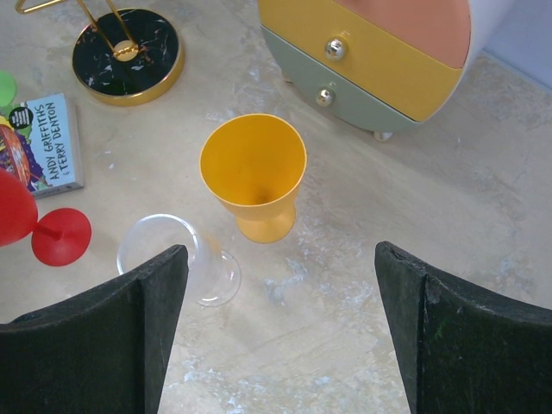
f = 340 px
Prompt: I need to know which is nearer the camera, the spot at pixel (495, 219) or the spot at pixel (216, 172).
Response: The spot at pixel (216, 172) is in front.

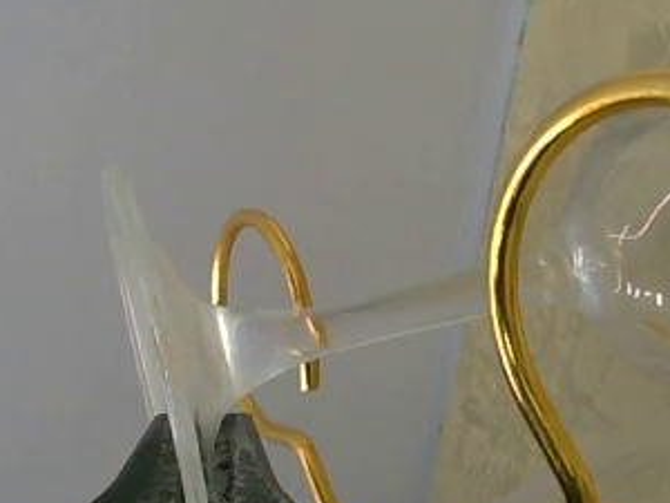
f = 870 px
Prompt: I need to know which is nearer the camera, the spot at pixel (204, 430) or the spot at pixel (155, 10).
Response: The spot at pixel (204, 430) is in front.

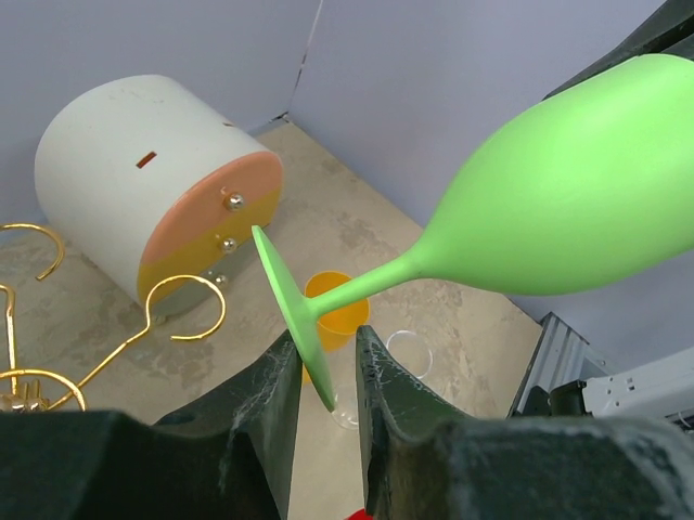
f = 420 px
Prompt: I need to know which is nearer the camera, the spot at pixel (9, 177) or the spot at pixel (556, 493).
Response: The spot at pixel (556, 493) is in front.

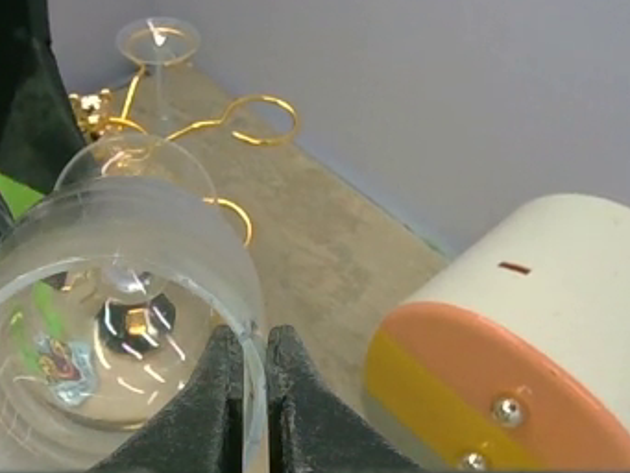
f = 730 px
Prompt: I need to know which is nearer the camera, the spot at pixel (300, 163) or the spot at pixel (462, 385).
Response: The spot at pixel (462, 385) is in front.

